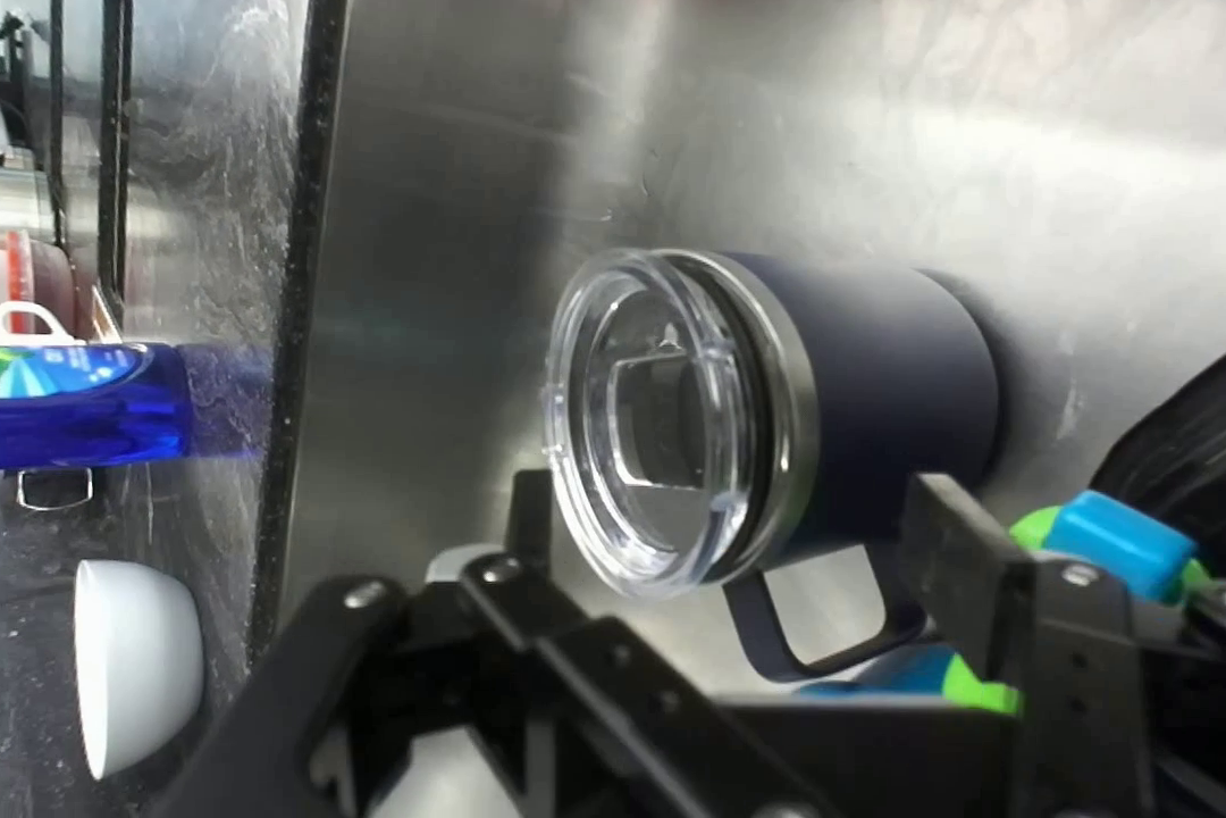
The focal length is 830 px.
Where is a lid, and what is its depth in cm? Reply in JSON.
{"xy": [651, 418], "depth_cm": 21.4}
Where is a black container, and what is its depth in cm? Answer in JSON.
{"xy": [766, 382], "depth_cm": 18.6}
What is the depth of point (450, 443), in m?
0.416
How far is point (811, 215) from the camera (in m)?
0.304
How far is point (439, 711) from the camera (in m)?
0.117
